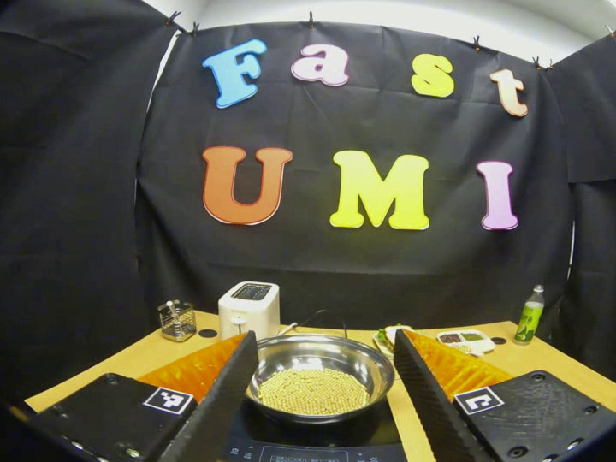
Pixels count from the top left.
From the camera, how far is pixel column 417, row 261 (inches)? approximately 34.6 in
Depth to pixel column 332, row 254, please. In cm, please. approximately 91.1 cm
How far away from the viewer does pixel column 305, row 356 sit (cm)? approximately 50.9 cm
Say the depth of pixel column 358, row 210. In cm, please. approximately 91.4 cm
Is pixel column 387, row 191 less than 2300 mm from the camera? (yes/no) yes
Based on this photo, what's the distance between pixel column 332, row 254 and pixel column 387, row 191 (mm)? approximately 314 mm
